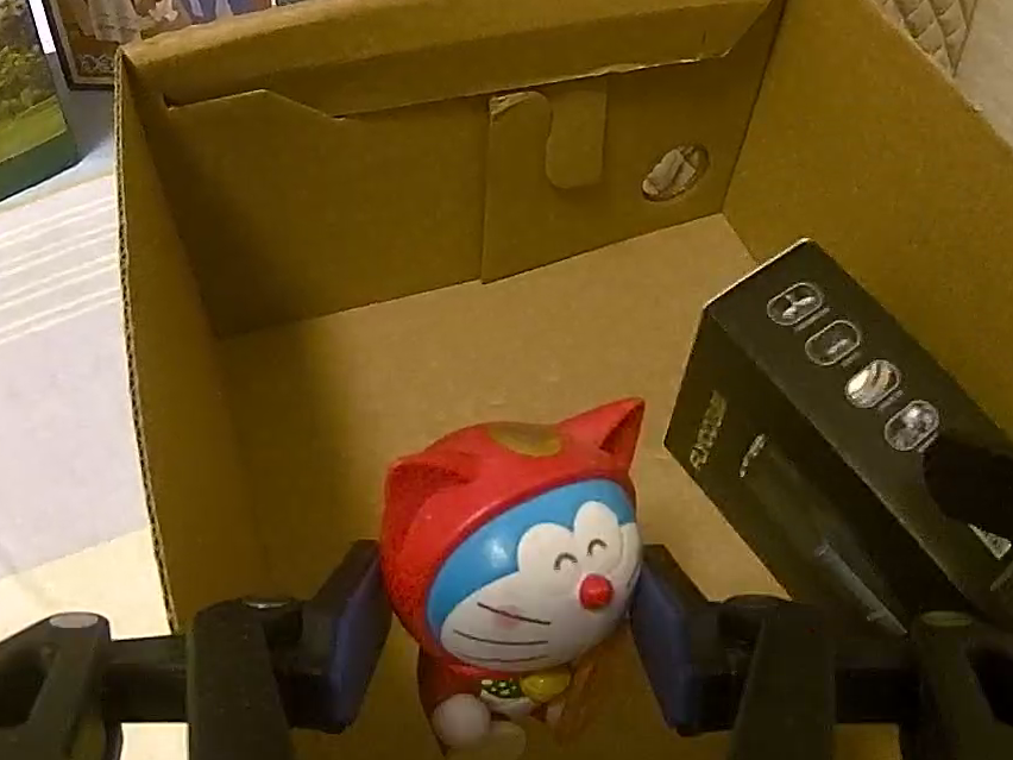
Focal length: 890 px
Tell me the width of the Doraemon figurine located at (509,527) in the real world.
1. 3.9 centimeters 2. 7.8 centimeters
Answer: 1.
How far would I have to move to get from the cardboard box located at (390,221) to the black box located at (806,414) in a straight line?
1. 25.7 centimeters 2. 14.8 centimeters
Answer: 2.
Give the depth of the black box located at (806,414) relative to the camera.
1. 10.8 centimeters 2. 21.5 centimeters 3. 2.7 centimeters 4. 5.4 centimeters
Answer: 2.
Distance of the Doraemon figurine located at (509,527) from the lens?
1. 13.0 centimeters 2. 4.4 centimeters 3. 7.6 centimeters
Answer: 1.
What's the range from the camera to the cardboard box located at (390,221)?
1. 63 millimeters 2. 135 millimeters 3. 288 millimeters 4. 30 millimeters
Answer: 3.
